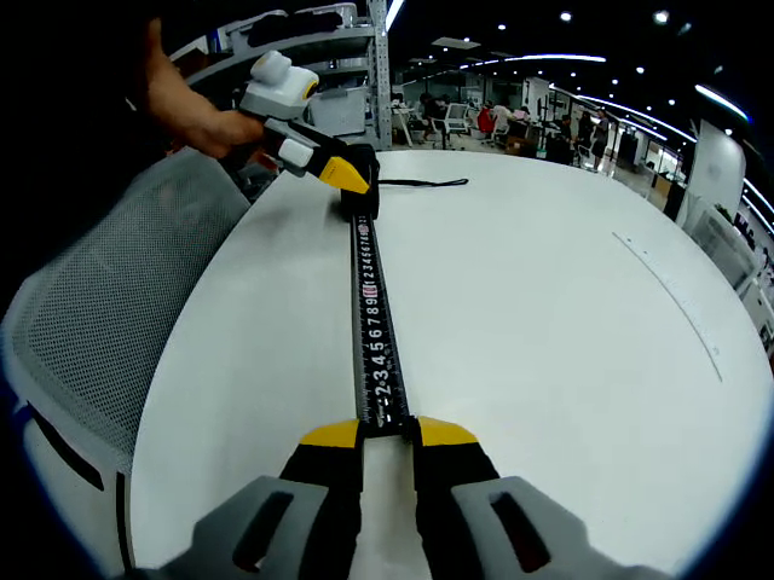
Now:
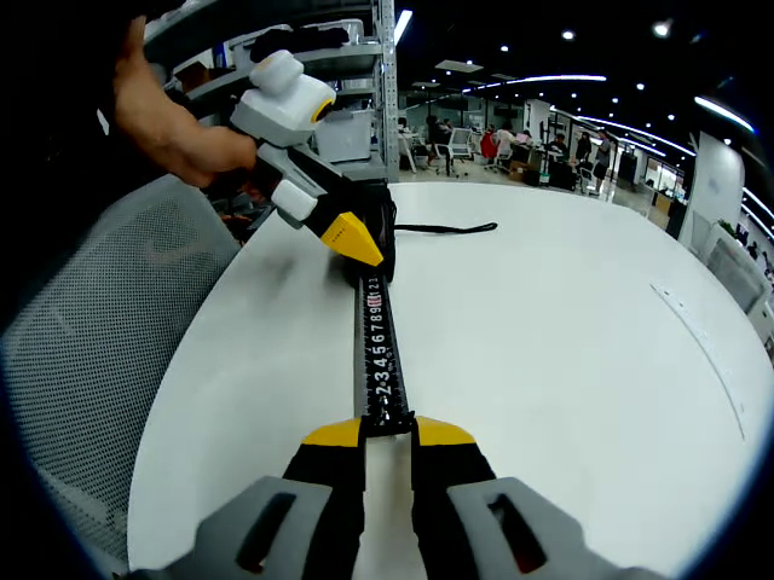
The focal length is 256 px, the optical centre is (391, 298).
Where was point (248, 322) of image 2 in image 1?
[260, 254]
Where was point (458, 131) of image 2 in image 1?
[455, 106]
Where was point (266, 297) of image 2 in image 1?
[274, 238]
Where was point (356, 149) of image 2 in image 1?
[350, 123]
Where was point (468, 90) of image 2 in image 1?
[466, 66]
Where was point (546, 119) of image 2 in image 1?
[544, 96]
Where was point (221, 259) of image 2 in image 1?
[234, 216]
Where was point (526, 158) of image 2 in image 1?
[523, 134]
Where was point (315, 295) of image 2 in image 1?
[314, 233]
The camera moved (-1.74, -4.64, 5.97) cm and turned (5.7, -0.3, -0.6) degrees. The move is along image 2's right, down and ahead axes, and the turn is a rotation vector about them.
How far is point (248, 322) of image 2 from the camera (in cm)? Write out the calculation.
Match in image 1: (260, 254)
Lens distortion: too large to triangulate
Depth ≈ 20.5 cm
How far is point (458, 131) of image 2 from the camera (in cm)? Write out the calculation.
Match in image 1: (455, 106)
Lens distortion: too large to triangulate
Depth ≈ 366.9 cm
